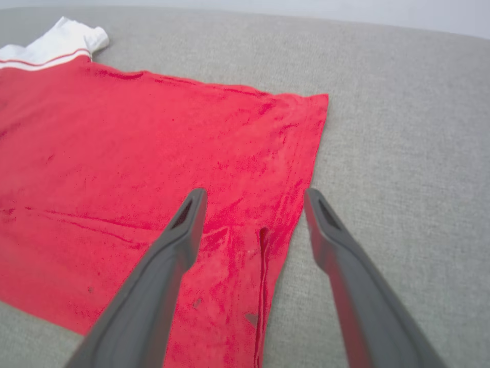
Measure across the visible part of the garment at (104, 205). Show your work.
Real size ≈ 24.9 cm
Opposite edges: (68, 329), (144, 71)
Size in the image = √((144 − 68)² + (329 − 71)²) = 269 px
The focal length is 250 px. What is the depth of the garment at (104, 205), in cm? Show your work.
Distance = focal length × real size ÷ size in the image = 250 × 24.9 ÷ 269 = 23.1 cm
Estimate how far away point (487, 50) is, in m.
0.286
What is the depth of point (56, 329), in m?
0.169
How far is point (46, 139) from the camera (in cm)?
23.8
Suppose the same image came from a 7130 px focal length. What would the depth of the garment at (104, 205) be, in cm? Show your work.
Distance = focal length × real size ÷ size in the image = 7130 × 24.9 ÷ 269 = 660.0 cm
